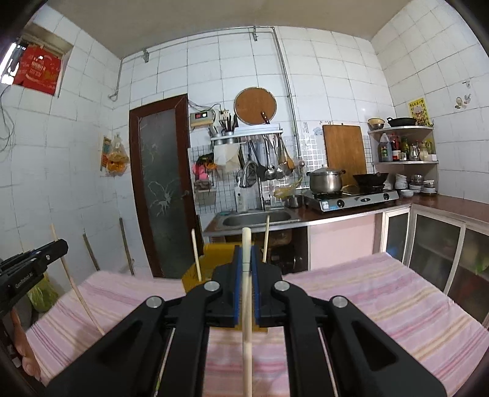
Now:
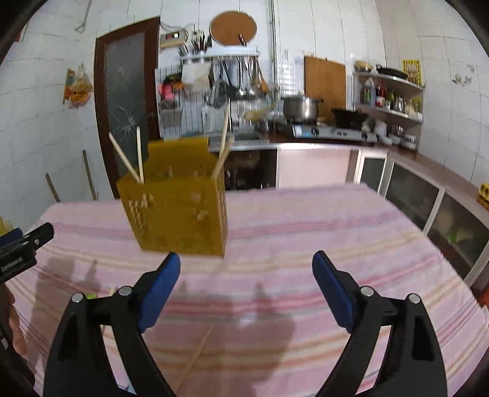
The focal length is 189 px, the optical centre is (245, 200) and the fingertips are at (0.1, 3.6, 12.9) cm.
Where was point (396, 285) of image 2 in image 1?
[407, 337]
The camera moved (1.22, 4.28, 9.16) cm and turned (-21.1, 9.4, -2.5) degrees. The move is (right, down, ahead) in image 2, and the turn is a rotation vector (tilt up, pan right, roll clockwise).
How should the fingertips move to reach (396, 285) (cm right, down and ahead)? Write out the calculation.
In image 1: (407, 337)
Lens distortion: too large to triangulate
Depth by eye ≈ 18.9 cm
Right of the camera ≈ 22.4 cm
Down from the camera ≈ 12.5 cm
From the fingertips = (right, down, depth) - fingertips = (22.4, 12.5, 18.9) - (0.1, 3.6, 12.9) = (22.3, 8.9, 6.0) cm
Would closing now pinch that exact spot? no
